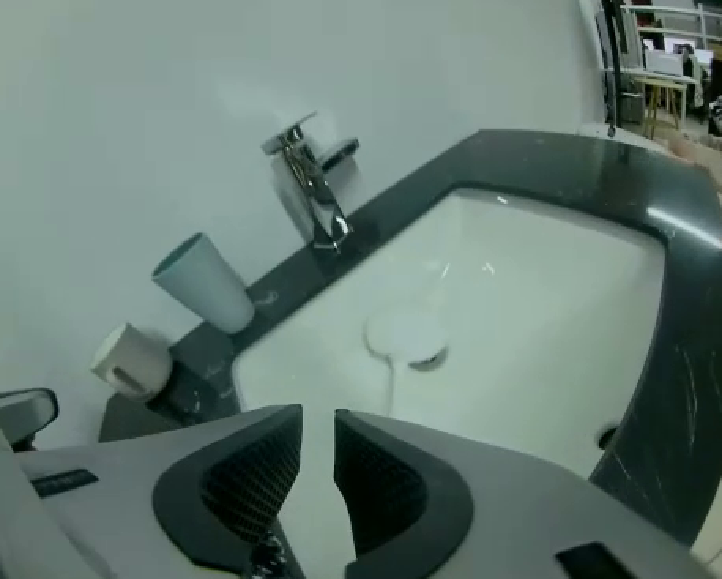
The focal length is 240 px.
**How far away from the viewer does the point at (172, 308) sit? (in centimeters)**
33.1 centimetres.

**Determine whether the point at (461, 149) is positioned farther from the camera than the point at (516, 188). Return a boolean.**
True

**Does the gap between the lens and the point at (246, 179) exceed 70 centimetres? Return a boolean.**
False

